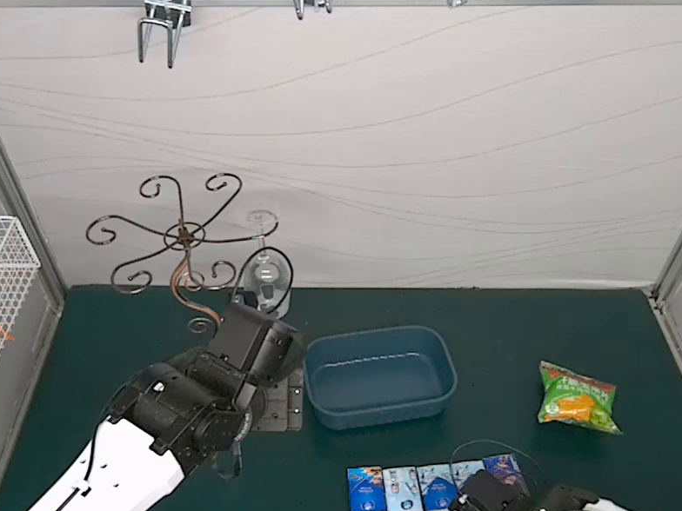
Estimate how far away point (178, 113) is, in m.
0.985
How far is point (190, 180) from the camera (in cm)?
92.0
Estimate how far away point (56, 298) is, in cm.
123.7
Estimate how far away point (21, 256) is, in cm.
78.6
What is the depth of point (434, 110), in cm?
98.5
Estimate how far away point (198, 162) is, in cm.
105.3
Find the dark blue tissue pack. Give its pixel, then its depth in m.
(365, 484), 0.944 m
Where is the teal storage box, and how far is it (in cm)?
(367, 378), 110.5 cm
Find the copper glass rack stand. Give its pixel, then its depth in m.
(190, 234), 0.868 m
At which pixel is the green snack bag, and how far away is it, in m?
(575, 400), 1.013 m
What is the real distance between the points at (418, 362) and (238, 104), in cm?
52.2
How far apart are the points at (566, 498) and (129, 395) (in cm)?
43.0
